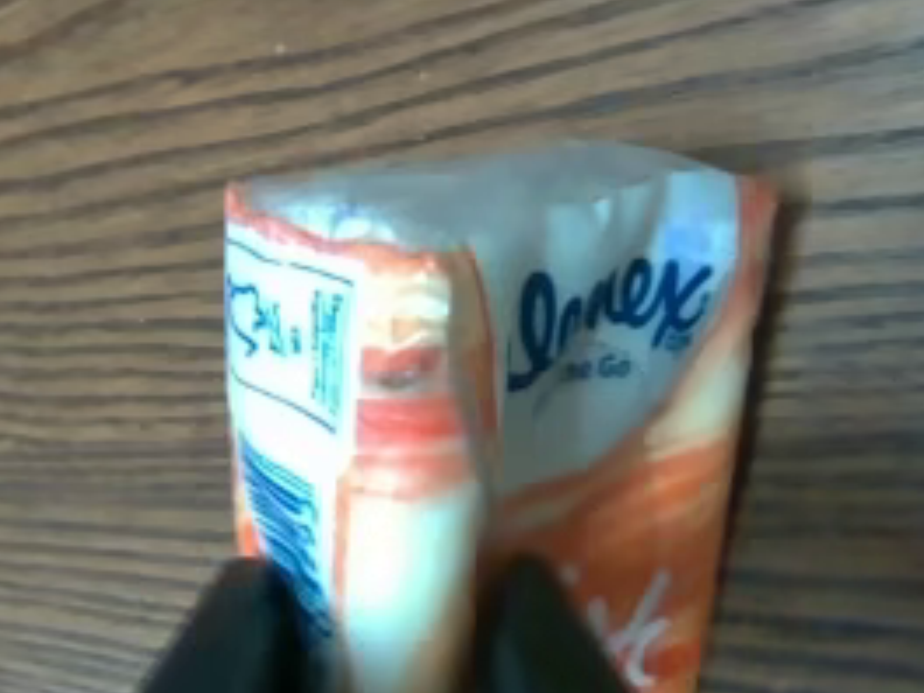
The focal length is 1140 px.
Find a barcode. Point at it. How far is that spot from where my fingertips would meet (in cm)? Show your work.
Where the fingertips would meet: pixel (356, 622), depth ≈ 9.5 cm
Barcode: pixel (281, 495), depth ≈ 8.4 cm
Forward = object depth − fingertip depth = 8.4 − 9.5 = -1.1 cm
Right of the fingertips ≈ -0.5 cm
Down from the fingertips ≈ -1.3 cm
Total distance = √(forward² + right² + down²) = √((-1.1)² + (-0.5)² + (-1.3)²) = 1.8 cm
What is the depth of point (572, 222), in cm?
8.6
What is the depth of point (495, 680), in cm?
8.0
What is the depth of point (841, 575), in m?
0.109
